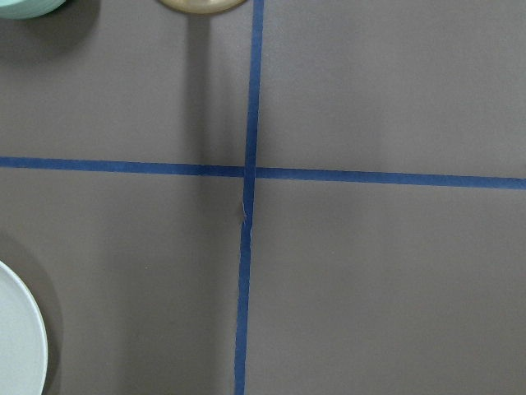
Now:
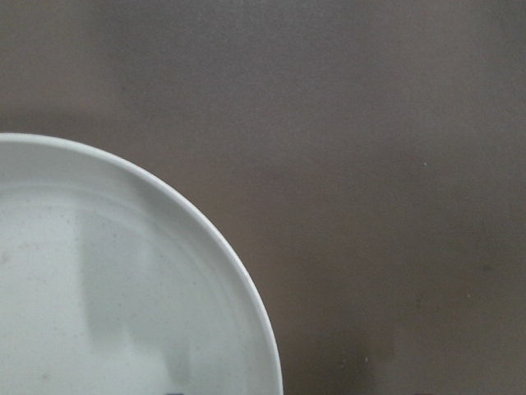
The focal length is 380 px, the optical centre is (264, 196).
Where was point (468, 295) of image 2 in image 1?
[164, 336]
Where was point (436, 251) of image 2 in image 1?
[150, 311]
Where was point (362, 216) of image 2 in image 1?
[115, 290]
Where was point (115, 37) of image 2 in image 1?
[9, 193]
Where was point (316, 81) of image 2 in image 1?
[100, 222]
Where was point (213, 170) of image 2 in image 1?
[45, 260]
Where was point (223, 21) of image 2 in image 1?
[60, 191]
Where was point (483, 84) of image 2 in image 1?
[180, 231]
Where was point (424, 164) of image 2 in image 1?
[147, 267]
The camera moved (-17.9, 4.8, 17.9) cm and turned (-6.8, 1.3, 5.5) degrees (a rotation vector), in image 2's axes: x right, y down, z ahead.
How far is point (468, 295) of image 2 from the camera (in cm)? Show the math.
Match in image 1: (164, 336)
Lens distortion: small
Without the rotation = (164, 336) rotated by (6.8, -1.3, -5.5) degrees = (170, 296)
Parallax in x = 170 − 468 = -298 px
Pixels from centre = 170 − 264 = -94 px
Depth = (focal length × move right − pixels from centre × move ahead) ÷ parallax = (380 × (-17.9) − (-94) × 17.9) ÷ (-298) = (-6802 − (-1682.6)) ÷ (-298) = -5119.4 ÷ (-298) = 17.2 cm
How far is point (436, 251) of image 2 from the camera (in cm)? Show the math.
Match in image 1: (150, 311)
Lens distortion: small
Without the rotation = (150, 311) rotated by (6.8, -1.3, -5.5) degrees = (153, 274)
Parallax in x = 153 − 436 = -283 px
Pixels from centre = 153 − 264 = -111 px
Depth = (focal length × move right − pixels from centre × move ahead) ÷ parallax = (380 × (-17.9) − (-111) × 17.9) ÷ (-283) = (-6802 − (-1986.9)) ÷ (-283) = -4815.1 ÷ (-283) = 17.0 cm
